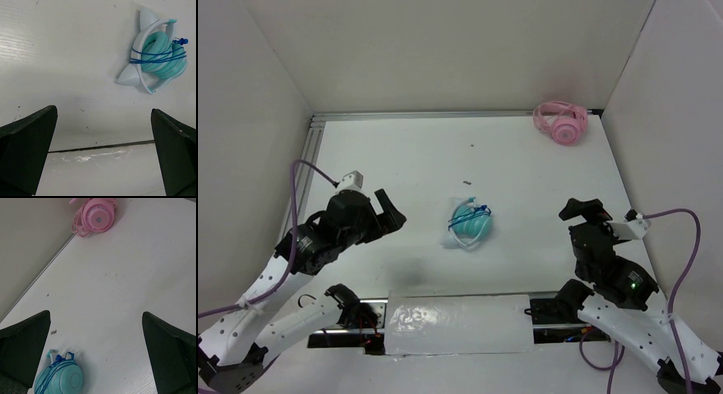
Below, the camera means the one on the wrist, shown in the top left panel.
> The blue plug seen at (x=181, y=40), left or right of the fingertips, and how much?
Something like 16.2 centimeters to the right.
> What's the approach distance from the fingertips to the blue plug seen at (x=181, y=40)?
24.8 centimeters in the pointing direction.
